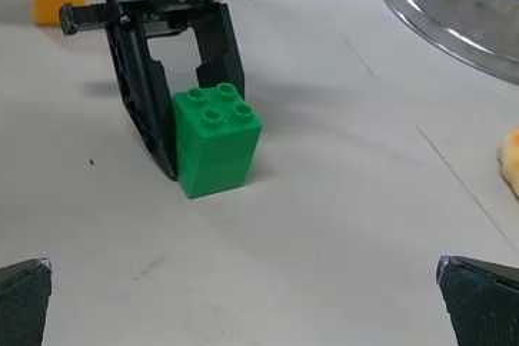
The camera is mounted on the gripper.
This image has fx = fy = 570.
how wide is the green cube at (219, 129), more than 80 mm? Nope.
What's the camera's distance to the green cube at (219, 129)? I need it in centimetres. Roughly 23.6 cm.
